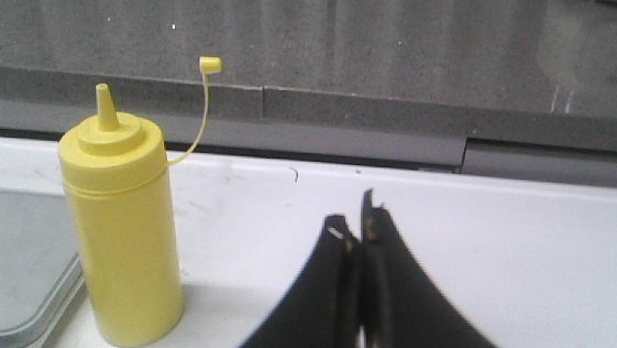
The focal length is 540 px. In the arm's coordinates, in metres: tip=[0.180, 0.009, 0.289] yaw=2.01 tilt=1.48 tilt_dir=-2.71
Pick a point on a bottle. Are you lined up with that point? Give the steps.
Bottle: at (113, 160)
Where the gripper would land if lowered vertically: below the picture
Gap right in the picture ≈ -0.141 m
Gap up in the picture ≈ 0.187 m
Picture right, in the arm's axes = (cos(yaw), sin(yaw)) = (cos(2.01), sin(2.01)) = (-0.425, 0.905)
Picture up, in the arm's axes = (-sin(yaw), cos(yaw)) = (-0.905, -0.425)
Move = gap right × picture right + gap up × picture up = -0.141 × (-0.425, 0.905) + 0.187 × (-0.905, -0.425) = (-0.109, -0.207) m
Goal = tip + move = (0.180, 0.009) + (-0.109, -0.207) = (0.071, -0.198) m
Distance to move = √((-0.109)² + (-0.207)²) = 0.234 m
Lined up (within 0.02 m)? 0.234 ≥ 0.02, so no
